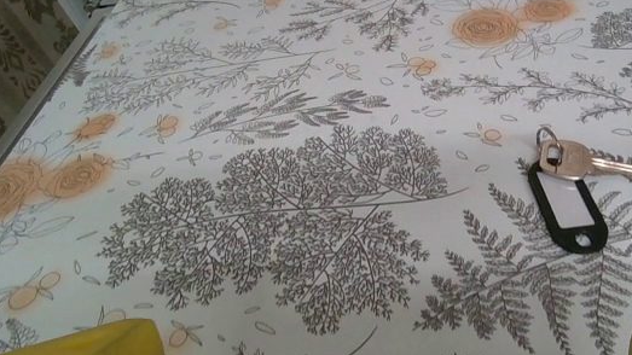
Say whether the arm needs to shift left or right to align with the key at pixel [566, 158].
right
